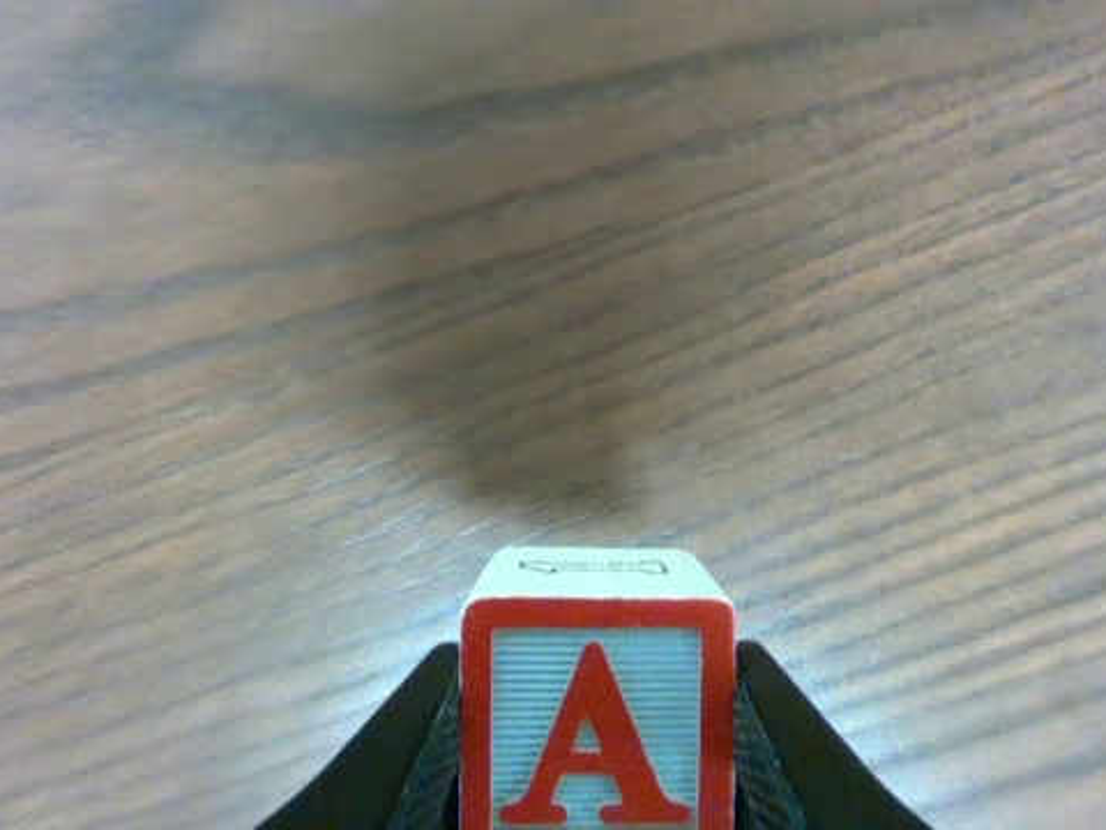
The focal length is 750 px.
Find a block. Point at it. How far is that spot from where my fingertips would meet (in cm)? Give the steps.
Where the fingertips would meet: pixel (583, 681), depth ≈ 9.5 cm
Block: pixel (597, 623), depth ≈ 7.9 cm
Ahead = object depth - fingertip depth = 7.9 - 9.5 = -1.6 cm
Right of the fingertips ≈ 0.2 cm
Down from the fingertips ≈ -1.2 cm
Distance = sqrt(ahead^2 + right^2 + down^2) = sqrt((-1.6)^2 + 0.2^2 + (-1.2)^2) = 2.0 cm
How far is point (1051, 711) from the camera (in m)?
0.14
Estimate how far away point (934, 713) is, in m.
0.14
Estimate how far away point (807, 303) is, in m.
0.14
